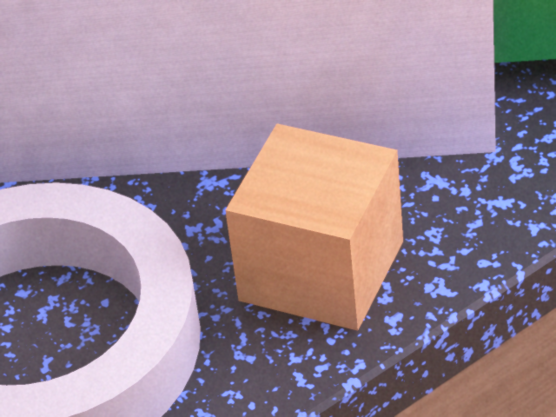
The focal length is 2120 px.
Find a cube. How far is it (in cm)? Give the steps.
Location: (315, 226)
Endpoints: (292, 314), (336, 137)
Size in pixels = √((336 - 292)² + (314 - 137)²) = 182 px
Actual size ≈ 6.2 cm
Distance from the camera = focal length × actual size / size in pixels = 2120 × 6.2 / 182 = 72.2 cm
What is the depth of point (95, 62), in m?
0.741
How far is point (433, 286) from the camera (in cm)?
72.6
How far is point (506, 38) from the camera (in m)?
0.771
